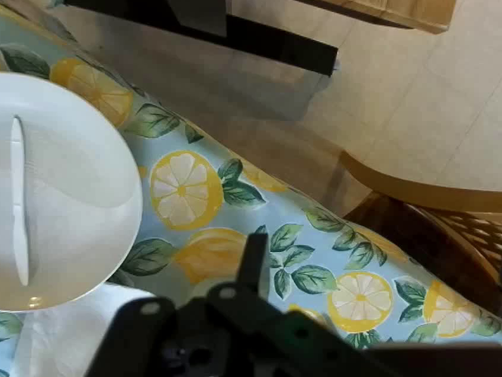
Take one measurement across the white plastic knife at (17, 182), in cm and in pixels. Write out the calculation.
Physical size: about 16.2 cm
Opposite edges: (16, 115), (21, 283)
Apparent size = sqrt((21 - 16)^2 + (283 - 115)^2) = 168 px
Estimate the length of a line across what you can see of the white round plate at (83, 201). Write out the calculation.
Physical size: about 21.7 cm
Opposite edges: (33, 77), (33, 309)
Apparent size = 309 - 77 = 232 px
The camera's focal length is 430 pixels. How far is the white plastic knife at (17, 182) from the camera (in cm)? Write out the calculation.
Distance = focal length * physical size / apparent size = 430 * 16.2 / 168 = 41.5 cm
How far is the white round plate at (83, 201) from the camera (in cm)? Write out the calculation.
Distance = focal length * physical size / apparent size = 430 * 21.7 / 232 = 40.2 cm
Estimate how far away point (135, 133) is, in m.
0.43
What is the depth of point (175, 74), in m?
1.11
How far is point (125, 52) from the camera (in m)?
1.08
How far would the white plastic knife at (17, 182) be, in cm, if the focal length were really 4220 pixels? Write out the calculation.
Distance = focal length * physical size / apparent size = 4220 * 16.2 / 168 = 406.9 cm
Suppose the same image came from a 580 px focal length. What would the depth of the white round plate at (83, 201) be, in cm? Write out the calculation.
Distance = focal length * physical size / apparent size = 580 * 21.7 / 232 = 54.2 cm
